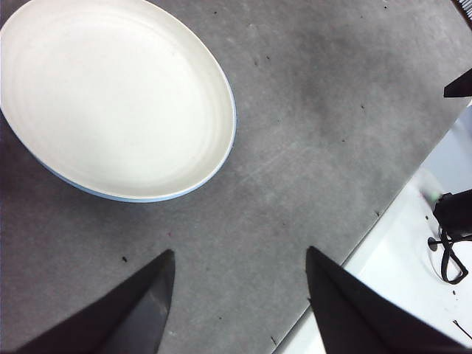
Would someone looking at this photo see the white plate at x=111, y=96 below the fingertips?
no
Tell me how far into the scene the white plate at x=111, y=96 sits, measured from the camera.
roughly 31.1 centimeters
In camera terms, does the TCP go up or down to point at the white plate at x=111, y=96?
up
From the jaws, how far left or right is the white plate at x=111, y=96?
left: 12.1 centimeters
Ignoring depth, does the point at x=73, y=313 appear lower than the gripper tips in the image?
yes
